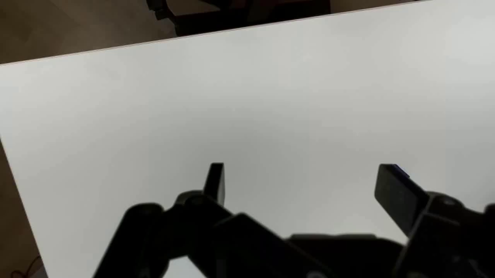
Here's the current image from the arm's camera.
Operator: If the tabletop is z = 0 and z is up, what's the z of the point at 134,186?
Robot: 0 mm.
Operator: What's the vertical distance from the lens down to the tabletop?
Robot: 444 mm.
